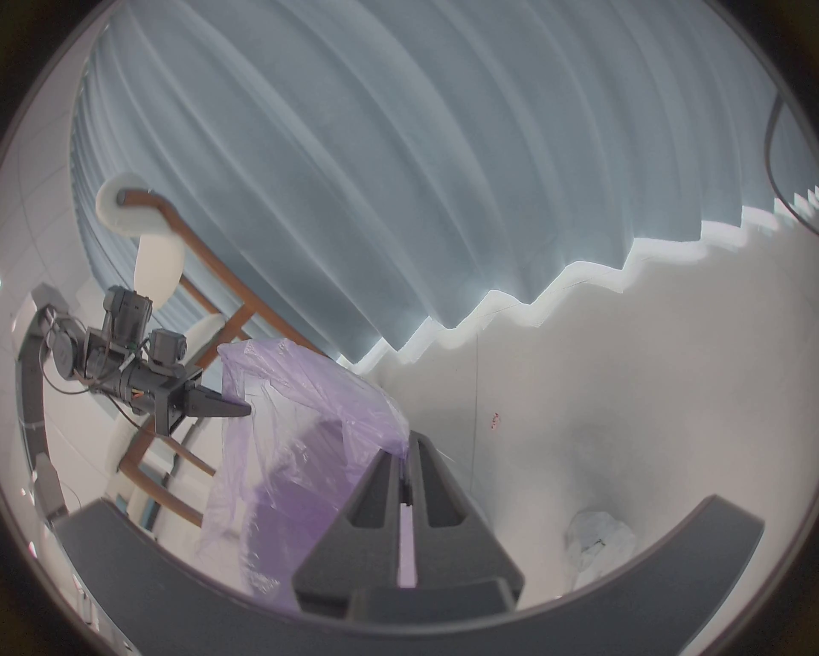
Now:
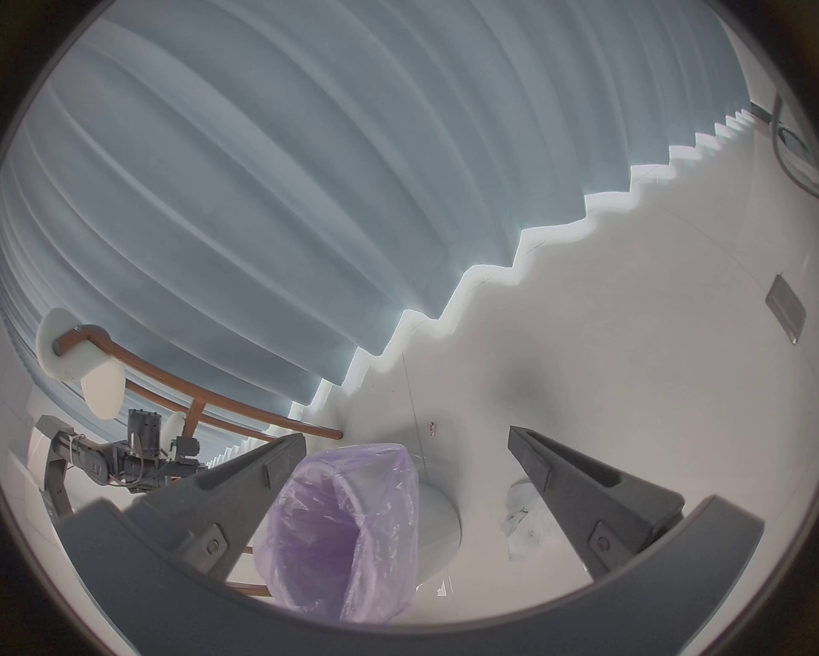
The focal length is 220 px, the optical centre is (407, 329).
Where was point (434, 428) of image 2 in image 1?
[497, 420]
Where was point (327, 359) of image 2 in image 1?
[394, 318]
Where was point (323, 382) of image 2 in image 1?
[380, 342]
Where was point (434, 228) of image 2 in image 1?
[549, 206]
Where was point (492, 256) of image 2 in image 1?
[604, 253]
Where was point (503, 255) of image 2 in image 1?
[616, 255]
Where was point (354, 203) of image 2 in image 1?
[481, 149]
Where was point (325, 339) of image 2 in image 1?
[399, 296]
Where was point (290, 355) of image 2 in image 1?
[358, 300]
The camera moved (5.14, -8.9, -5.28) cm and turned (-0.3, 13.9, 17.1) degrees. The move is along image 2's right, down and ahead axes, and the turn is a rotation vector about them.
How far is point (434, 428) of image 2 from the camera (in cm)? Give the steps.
In image 1: (497, 420)
Lens distortion: small
With the camera's turn undone = (497, 420) rotated by (0.3, -13.9, -17.1) degrees = (460, 391)
Shift in y = 391 − 428 = -37 px
Pixels from centre = 391 − 329 = 62 px
Depth = (focal length × move down − pixels from centre × move ahead) ÷ shift = (220 × (-8.9) − 62 × (-5.28)) ÷ (-37) = (-1958 − (-327.36)) ÷ (-37) = -1630.64 ÷ (-37) = 44.1 cm
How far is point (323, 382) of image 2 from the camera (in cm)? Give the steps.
In image 1: (380, 342)
Lens distortion: small
With the camera's turn undone = (380, 342) rotated by (0.3, -13.9, -17.1) degrees = (329, 358)
Shift in y = 358 − 382 = -24 px
Pixels from centre = 358 − 329 = 29 px
Depth = (focal length × move down − pixels from centre × move ahead) ÷ shift = (220 × (-8.9) − 29 × (-5.28)) ÷ (-24) = (-1958 − (-153.12)) ÷ (-24) = -1804.88 ÷ (-24) = 75.2 cm
